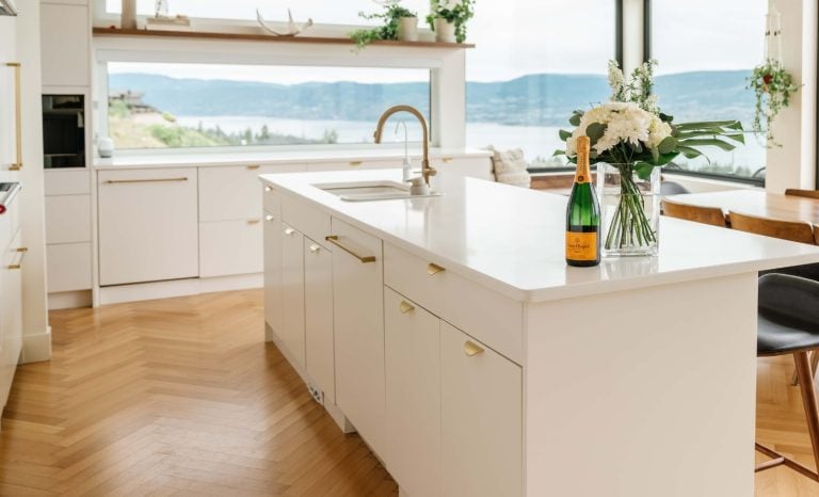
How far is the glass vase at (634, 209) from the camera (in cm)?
204.7
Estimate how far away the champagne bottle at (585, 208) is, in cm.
192.0
